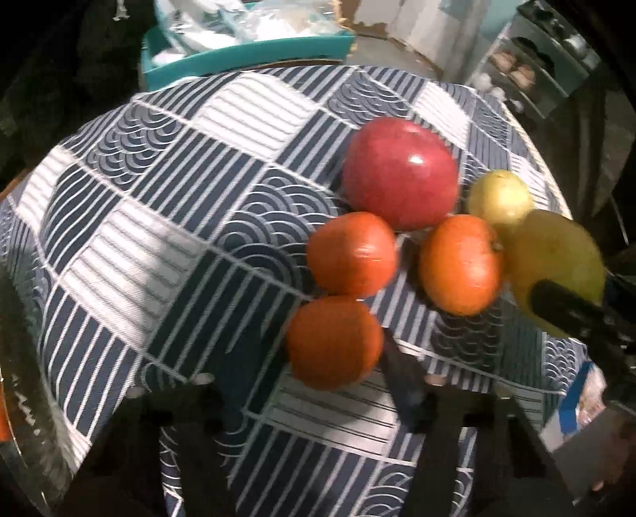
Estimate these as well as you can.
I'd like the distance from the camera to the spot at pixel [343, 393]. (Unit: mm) I'd estimate 124 millimeters.
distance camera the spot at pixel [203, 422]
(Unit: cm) Roughly 6 centimeters.
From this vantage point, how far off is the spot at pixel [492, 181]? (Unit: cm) 14 centimeters from the camera.
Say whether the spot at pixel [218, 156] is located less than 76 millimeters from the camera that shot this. No.
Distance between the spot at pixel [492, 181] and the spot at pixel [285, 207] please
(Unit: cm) approx 16 centimeters
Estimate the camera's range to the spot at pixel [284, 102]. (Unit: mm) I'd say 164 millimeters.
